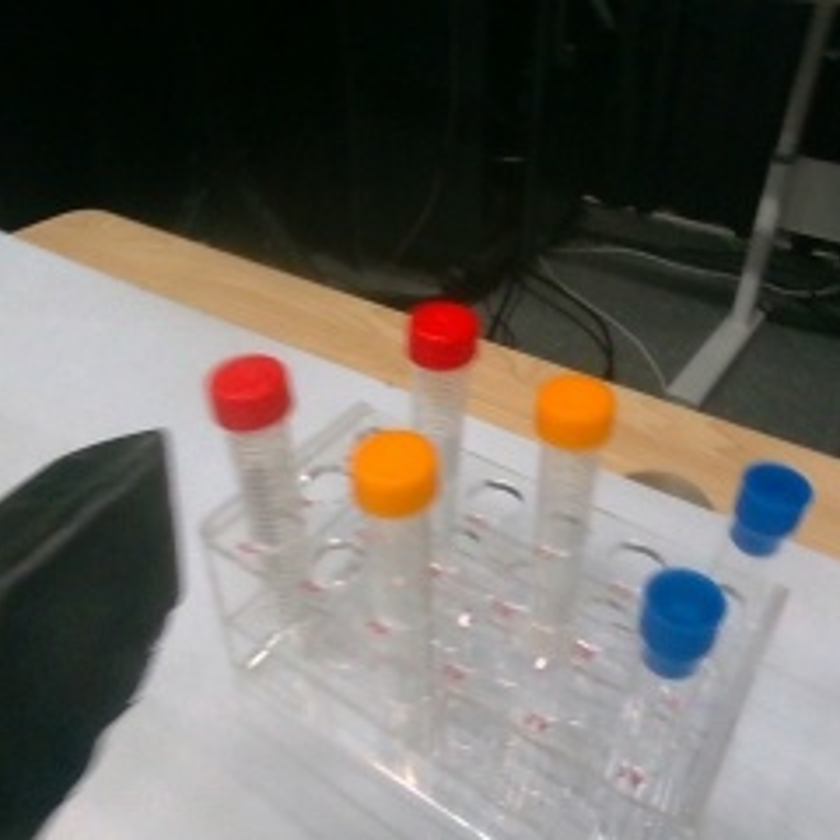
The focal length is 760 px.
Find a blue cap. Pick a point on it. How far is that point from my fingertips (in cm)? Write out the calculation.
Where the fingertips would meet: pixel (520, 463), depth ≈ 11.2 cm
Blue cap: pixel (680, 621), depth ≈ 14.7 cm
Ahead = object depth − fingertip depth = 14.7 − 11.2 = 3.5 cm
Right of the fingertips ≈ 3.4 cm
Down from the fingertips ≈ 3.3 cm
Total distance = √(ahead² + right² + down²) = √(3.5² + 3.4² + 3.3²) = 5.9 cm
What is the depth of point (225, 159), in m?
1.560
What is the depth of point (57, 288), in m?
0.496
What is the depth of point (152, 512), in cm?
8.1
